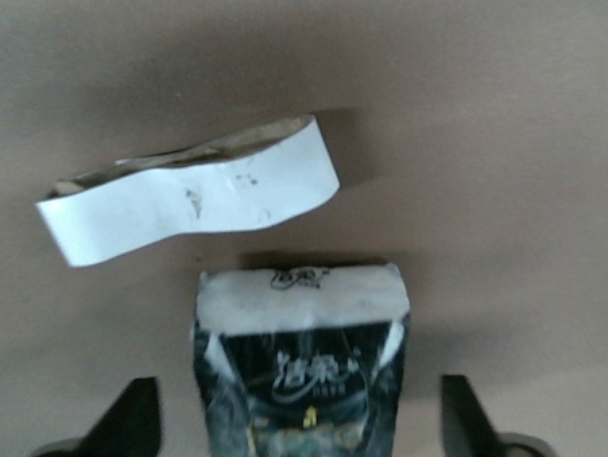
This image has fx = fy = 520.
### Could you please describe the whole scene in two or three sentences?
A flattened loop with a white outer surface and a brown inside lies on a plain brownish surface. Below it is a dark, shiny package with a pale top and light-coloured lettering. Two black gripper fingers reach in from the bottom corners of the view.

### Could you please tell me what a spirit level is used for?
A spirit level is used to check whether a surface is perfectly horizontal or vertical.

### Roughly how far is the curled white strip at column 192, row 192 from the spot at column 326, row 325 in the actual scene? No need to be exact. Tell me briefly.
Estimated: 4 cm.

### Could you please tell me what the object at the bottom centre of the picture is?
It is a dark, shiny package with a pale top and printed lettering.

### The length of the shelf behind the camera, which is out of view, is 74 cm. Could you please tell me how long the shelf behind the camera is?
The shelf behind the camera is 74 cm long.

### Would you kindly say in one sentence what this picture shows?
The picture shows a white flattened loop and a dark printed package on a brownish surface, with black gripper fingers at the lower edges.

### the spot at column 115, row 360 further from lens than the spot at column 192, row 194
Yes

